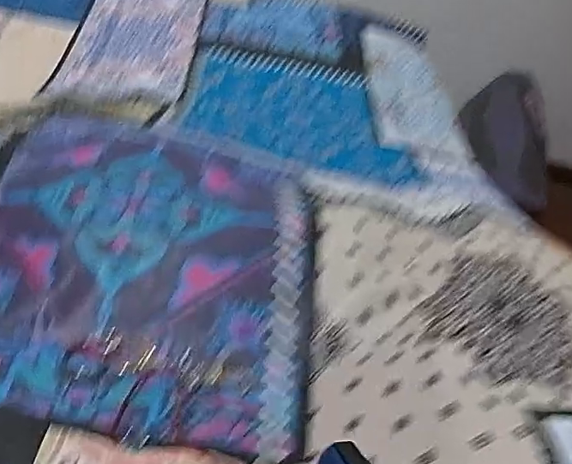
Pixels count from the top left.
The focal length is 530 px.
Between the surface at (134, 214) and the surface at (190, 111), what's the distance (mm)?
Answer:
Somewhere around 289 millimeters.
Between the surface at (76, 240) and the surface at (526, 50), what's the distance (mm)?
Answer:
Somewhere around 1631 millimeters.
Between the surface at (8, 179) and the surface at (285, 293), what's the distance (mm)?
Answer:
Somewhere around 187 millimeters.
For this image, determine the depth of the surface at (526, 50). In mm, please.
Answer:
1495 millimeters, roughly.
